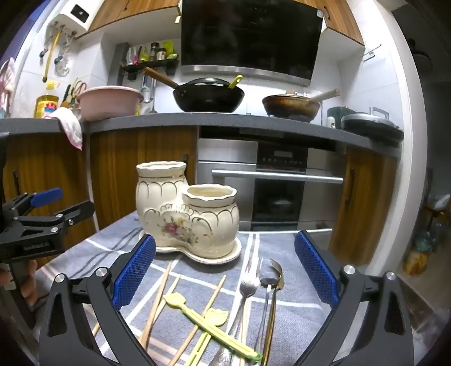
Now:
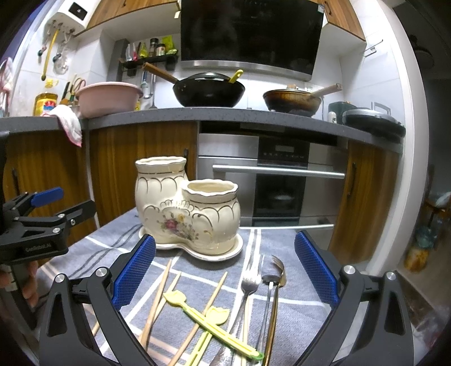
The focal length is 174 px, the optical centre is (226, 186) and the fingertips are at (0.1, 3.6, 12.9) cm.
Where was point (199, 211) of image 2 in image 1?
[198, 215]
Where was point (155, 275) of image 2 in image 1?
[154, 278]
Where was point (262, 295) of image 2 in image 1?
[261, 297]
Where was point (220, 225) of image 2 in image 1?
[219, 229]
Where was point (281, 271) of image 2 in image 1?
[279, 275]
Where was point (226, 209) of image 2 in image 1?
[225, 214]
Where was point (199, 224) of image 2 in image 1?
[199, 228]
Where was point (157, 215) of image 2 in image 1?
[158, 219]
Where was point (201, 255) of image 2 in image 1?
[201, 258]
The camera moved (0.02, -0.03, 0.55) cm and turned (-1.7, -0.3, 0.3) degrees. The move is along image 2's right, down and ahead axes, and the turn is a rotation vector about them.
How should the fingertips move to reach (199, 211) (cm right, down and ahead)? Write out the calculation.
In image 1: (198, 215)
Lens distortion: small
Corrected for the turn = (198, 215) rotated by (1.7, 0.3, -0.3) degrees = (199, 210)
Shift in y = 210 - 211 = -1 px, too small to triangulate
Estimated depth ~ 22.2 cm
Right of the camera = (x - centre x) * depth / focal length = (199 - 226) * 22.2 / 174 = -3.4 cm
Down from the camera = (y - centre y) * depth / focal length = (211 - 186) * 22.2 / 174 = 3.2 cm
From the fingertips = (right, down, depth) - fingertips = (-3.4, 3.2, 22.2) - (0.1, 3.6, 12.9) = (-3.5, -0.4, 9.3) cm
Is that point where the fingertips would close? no
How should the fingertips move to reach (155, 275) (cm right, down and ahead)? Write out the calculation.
In image 1: (154, 278)
Lens distortion: too large to triangulate
Estimated depth ~ 21.2 cm
Right of the camera ~ -10.2 cm
Down from the camera ~ 12.9 cm
From the fingertips = (right, down, depth) - fingertips = (-10.2, 12.9, 21.2) - (0.1, 3.6, 12.9) = (-10.3, 9.3, 8.3) cm
Is that point where the fingertips would close? no
